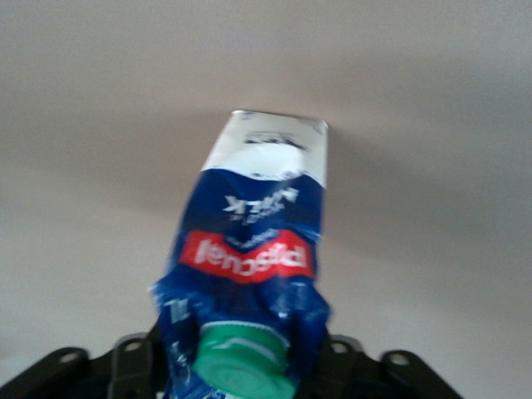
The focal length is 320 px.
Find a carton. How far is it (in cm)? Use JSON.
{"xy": [258, 242], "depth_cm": 13.5}
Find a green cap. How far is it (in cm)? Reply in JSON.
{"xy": [242, 362], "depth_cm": 10.2}
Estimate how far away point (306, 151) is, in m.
0.19
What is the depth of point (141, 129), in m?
0.27
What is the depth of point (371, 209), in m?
0.29
